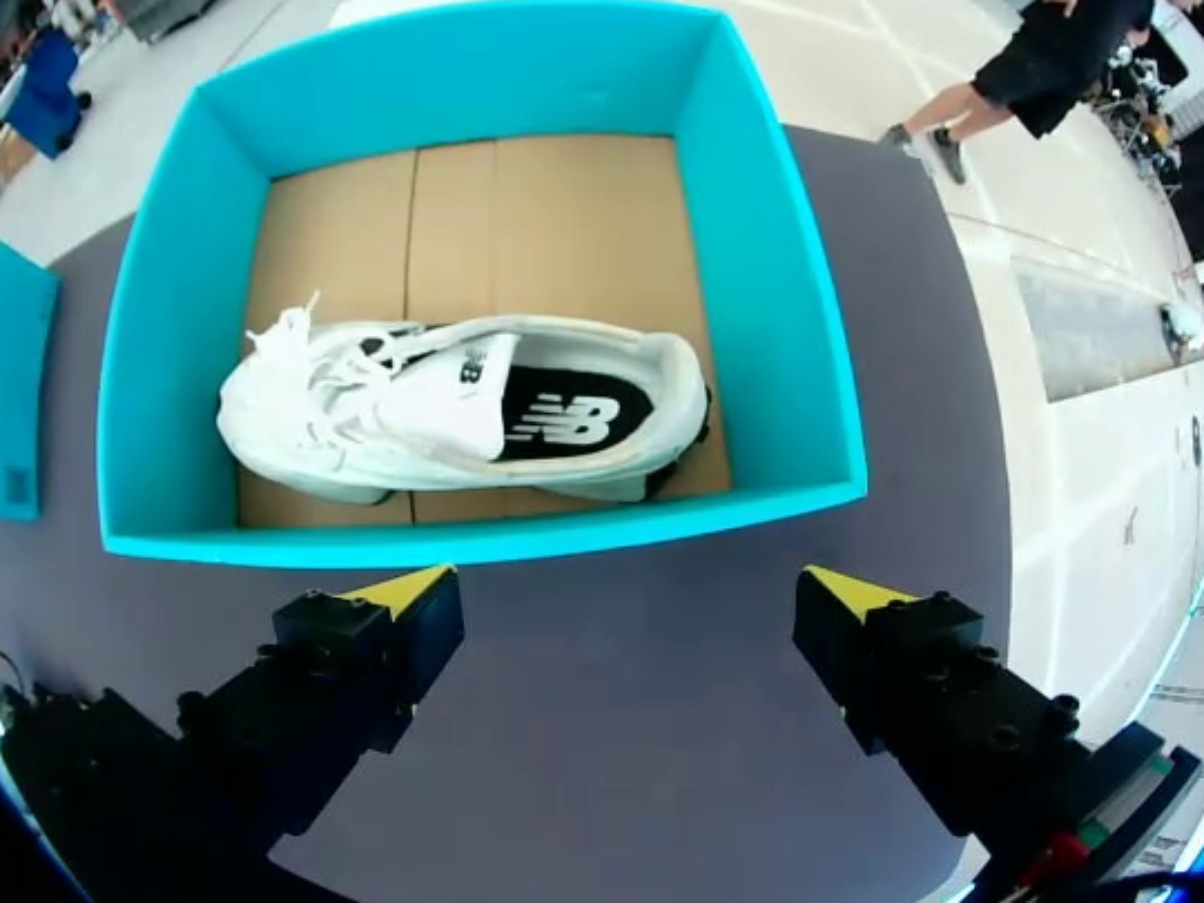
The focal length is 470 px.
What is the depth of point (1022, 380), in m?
1.381
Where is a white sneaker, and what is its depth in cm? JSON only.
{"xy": [571, 406], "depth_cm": 25.5}
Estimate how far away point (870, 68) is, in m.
1.576
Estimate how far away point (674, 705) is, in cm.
27.5
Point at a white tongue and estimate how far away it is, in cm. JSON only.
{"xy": [444, 400], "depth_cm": 18.6}
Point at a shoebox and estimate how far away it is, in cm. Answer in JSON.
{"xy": [413, 166], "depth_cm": 30.6}
